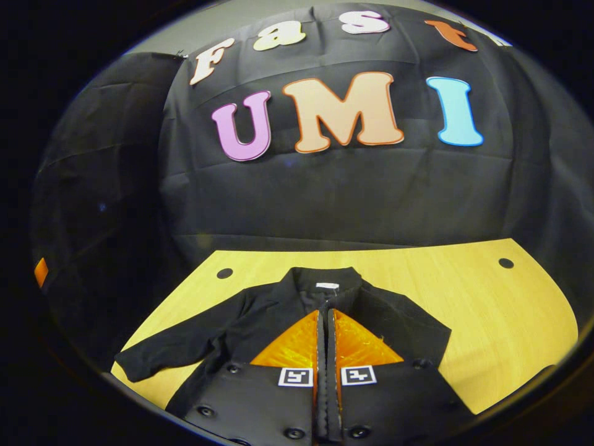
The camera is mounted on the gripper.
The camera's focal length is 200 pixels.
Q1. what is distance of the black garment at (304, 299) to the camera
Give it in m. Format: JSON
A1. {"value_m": 0.427}

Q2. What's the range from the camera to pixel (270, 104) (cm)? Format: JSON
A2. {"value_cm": 62.6}

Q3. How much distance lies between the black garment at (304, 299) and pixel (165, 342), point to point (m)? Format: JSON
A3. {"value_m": 0.349}

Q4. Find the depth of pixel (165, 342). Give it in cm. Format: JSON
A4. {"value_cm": 28.9}

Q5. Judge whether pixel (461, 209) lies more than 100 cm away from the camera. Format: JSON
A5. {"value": false}

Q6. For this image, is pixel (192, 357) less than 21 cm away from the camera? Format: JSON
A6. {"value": false}

